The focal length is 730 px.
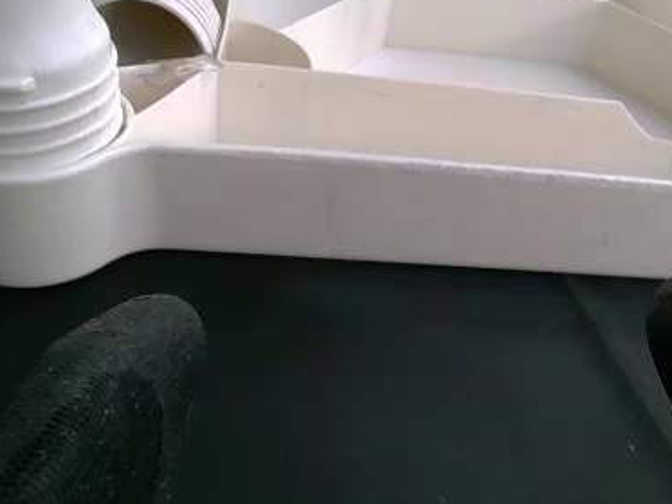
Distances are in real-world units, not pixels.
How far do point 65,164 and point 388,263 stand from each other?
94 millimetres

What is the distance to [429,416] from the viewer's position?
0.576 feet

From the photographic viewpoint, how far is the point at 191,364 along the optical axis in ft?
0.300

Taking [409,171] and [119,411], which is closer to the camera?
[119,411]

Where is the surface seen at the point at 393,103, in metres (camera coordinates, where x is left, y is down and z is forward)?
(-0.018, -0.046, 0.224)

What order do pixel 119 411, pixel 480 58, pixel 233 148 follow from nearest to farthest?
pixel 119 411 → pixel 233 148 → pixel 480 58

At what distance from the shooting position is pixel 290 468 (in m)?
0.158

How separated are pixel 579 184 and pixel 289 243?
0.080 m

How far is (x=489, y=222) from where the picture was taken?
0.199 metres

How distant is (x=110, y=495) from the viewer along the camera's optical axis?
7.2cm

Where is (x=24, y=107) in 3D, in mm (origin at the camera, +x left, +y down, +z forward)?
(66, -31, 156)

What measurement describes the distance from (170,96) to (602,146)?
0.141m

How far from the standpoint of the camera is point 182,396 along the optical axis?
3.44 inches

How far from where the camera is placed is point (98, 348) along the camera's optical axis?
7.8 centimetres

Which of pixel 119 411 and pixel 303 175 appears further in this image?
pixel 303 175

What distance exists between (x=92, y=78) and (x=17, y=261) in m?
0.049

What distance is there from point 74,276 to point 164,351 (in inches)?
4.44

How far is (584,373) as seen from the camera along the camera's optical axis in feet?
0.634

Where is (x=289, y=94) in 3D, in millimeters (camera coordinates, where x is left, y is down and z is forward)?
(14, -47, 218)

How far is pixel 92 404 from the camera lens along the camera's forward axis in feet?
0.231

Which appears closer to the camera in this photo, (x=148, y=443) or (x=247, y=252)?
(x=148, y=443)

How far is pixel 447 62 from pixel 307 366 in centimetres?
18.9

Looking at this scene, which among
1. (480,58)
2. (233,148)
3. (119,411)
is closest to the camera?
(119,411)
